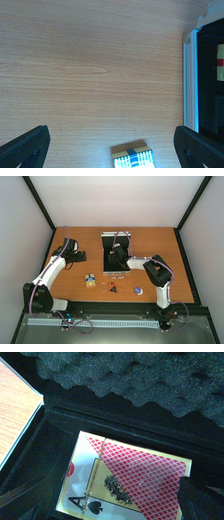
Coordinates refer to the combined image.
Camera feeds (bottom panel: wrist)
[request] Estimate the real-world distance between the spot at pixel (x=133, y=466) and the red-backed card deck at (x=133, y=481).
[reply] 0.011 meters.
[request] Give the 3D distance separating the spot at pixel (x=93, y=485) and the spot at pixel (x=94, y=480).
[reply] 0.004 meters.
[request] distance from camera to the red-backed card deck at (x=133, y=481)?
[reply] 0.100 meters.
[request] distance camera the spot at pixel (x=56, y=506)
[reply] 0.102 meters.
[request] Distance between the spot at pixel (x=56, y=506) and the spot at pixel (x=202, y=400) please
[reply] 0.127 meters.
